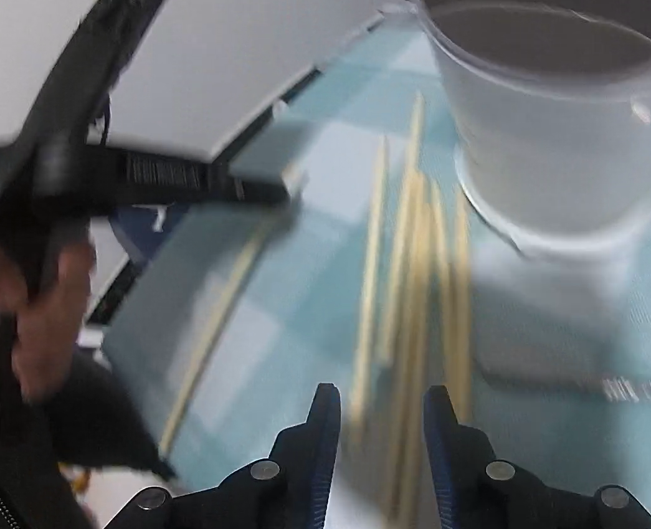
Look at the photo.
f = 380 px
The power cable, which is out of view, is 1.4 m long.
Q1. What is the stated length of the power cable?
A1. 1.4 m

Q2. Estimate how far the point located at (559, 113) lies from the surface at (475, 283) in the physical scene. In inches, please.
A2. 3.9 in

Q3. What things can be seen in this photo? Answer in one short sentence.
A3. A pale cup-like container, several thin wooden sticks, a checked cloth, black gripper parts and a person's hand are in view.

Q4. What is the Euclidean distance between the surface at (644, 493) and the surface at (270, 71) (inches)?
A4. 43.7 in

Q5. Give me the range from the camera to the surface at (408, 220). In inches, please.
A5. 8.1 in

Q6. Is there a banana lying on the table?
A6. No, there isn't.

Q7. Need depth of the surface at (270, 71) from the camera. In inches, please.
A7. 37.9 in

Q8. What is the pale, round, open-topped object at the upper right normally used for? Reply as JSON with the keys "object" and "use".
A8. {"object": "open-topped container", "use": "holding things"}

